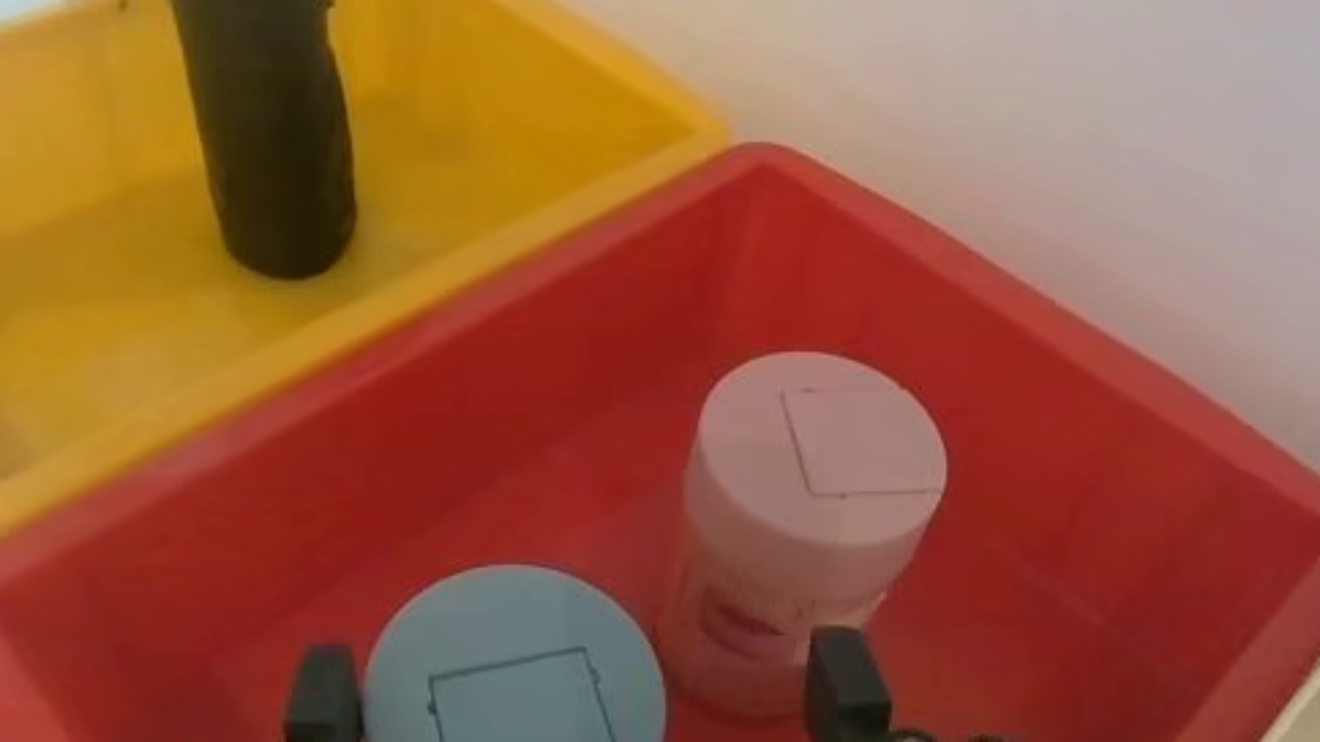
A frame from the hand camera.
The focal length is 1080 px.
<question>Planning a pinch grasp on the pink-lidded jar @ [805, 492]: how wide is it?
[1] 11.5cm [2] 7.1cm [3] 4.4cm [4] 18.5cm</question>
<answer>[3] 4.4cm</answer>
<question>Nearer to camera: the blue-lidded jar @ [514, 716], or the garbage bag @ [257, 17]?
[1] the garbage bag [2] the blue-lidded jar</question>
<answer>[2] the blue-lidded jar</answer>
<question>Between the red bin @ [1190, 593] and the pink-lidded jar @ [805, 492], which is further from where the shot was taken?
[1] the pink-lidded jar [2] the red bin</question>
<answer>[2] the red bin</answer>
